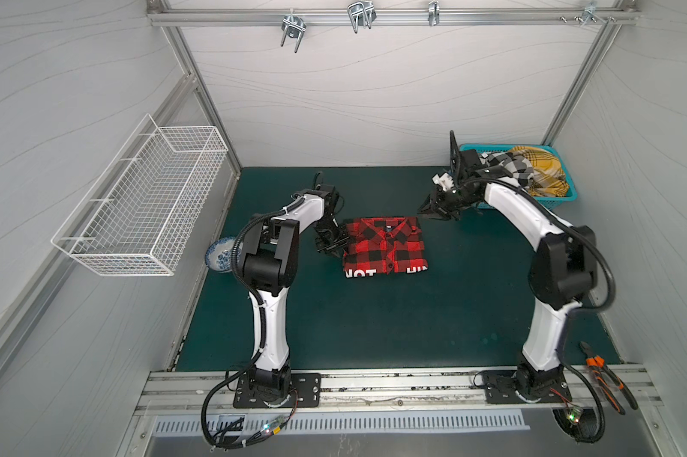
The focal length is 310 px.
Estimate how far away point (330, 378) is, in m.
0.780
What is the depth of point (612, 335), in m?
0.884
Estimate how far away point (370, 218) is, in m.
1.019
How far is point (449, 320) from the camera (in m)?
0.865
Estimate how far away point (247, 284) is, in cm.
57.7
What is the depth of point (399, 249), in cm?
96.4
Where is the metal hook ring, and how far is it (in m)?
(434, 19), 0.805 m
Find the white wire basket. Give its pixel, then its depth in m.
(144, 214), 0.702 m
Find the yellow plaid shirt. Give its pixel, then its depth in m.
(549, 178), 1.070 m
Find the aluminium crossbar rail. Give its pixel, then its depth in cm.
(407, 16), 81.1 cm
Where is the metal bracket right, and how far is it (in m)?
(590, 13), 0.790 m
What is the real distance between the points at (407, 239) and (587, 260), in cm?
53.2
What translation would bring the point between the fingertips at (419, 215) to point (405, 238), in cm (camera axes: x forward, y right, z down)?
8.6, -3.3, 7.9
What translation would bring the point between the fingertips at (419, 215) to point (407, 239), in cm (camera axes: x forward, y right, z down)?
8.9, -2.7, 8.3
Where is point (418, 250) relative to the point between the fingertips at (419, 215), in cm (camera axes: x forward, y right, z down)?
5.7, 0.4, 11.3
